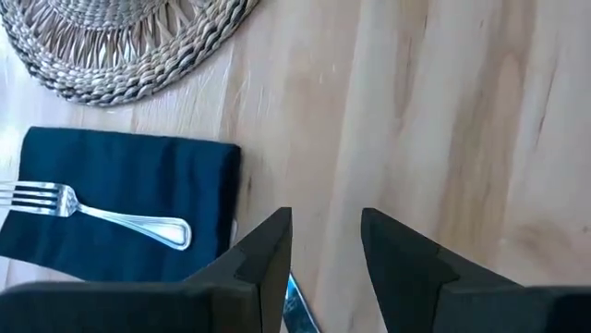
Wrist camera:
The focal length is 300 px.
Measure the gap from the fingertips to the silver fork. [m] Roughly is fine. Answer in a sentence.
The straight-line distance between the gripper tips and the silver fork is 0.27 m.
